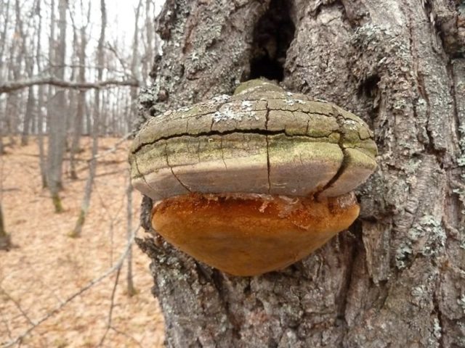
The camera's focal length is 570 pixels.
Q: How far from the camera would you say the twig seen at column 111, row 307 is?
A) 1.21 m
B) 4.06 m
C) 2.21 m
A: C
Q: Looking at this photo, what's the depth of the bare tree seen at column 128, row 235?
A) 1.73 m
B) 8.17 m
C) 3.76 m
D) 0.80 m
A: C
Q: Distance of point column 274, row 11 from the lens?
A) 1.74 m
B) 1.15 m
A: A
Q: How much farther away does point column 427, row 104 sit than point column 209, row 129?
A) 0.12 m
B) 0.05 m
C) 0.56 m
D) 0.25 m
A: D
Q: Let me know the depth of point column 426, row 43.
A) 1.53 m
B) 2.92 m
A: A
